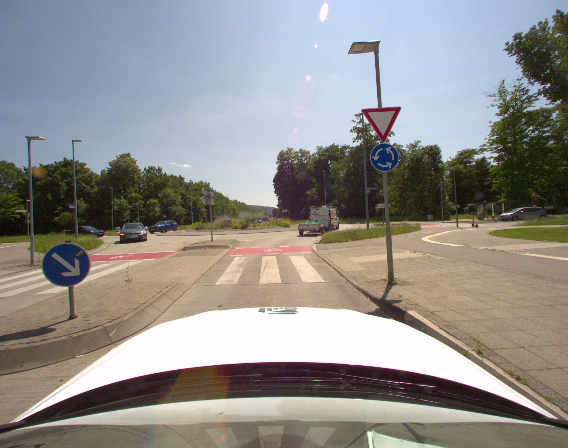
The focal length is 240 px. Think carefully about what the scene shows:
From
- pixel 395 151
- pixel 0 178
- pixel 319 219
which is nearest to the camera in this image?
pixel 395 151

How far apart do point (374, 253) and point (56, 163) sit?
235 feet

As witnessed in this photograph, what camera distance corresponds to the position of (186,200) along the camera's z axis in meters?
73.1

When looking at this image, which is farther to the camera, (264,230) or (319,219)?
(264,230)

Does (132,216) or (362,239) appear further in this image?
(132,216)

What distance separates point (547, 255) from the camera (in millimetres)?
6418

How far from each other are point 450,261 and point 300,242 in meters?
7.65

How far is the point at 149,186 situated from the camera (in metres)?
59.2

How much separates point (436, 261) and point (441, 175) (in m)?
40.6

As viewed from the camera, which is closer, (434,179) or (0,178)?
(434,179)

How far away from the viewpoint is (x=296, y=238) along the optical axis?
15.7 metres

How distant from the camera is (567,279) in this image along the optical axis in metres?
4.42

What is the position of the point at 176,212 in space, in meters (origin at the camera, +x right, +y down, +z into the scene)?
(-27.45, -2.91, 60.40)

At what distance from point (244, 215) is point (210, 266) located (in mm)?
21144

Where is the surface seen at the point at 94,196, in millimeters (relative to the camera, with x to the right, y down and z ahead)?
(-45232, -6556, 55904)

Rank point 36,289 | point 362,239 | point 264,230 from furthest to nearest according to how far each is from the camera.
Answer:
1. point 264,230
2. point 362,239
3. point 36,289

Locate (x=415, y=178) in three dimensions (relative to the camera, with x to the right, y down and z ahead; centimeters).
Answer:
(2161, -750, 4057)

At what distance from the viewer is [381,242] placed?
38.8 ft

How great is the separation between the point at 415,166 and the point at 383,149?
139 feet

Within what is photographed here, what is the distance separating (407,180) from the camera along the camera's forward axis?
1708 inches

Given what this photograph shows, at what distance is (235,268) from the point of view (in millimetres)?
7136

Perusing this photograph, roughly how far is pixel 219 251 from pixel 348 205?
43686mm

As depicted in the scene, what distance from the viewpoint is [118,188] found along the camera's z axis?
54.1m
